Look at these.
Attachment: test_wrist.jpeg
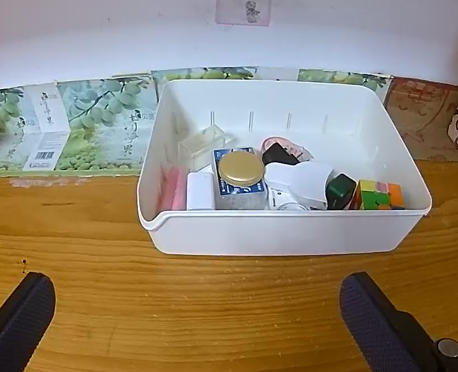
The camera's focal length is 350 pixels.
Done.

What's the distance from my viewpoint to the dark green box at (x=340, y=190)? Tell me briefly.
Depth: 40.0 centimeters.
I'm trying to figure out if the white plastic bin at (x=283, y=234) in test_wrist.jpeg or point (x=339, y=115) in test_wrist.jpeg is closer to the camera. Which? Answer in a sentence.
The nearer one is the white plastic bin at (x=283, y=234) in test_wrist.jpeg.
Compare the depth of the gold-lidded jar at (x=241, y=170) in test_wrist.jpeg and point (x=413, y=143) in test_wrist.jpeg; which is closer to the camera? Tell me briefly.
Should be the gold-lidded jar at (x=241, y=170) in test_wrist.jpeg.
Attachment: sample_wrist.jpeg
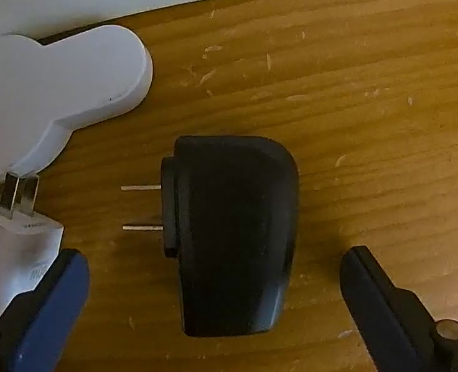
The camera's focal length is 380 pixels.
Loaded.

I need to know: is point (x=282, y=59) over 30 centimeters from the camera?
No.
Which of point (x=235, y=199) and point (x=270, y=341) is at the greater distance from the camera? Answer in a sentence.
That would be point (x=270, y=341).
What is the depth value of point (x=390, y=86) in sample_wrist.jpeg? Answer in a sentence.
It's roughly 11.9 centimeters from the lens.
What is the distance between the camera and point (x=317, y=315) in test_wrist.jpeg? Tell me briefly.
Approximately 33.2 centimeters.
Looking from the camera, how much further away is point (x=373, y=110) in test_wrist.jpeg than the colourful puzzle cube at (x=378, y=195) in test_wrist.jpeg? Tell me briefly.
Around 9.5 centimeters deeper.
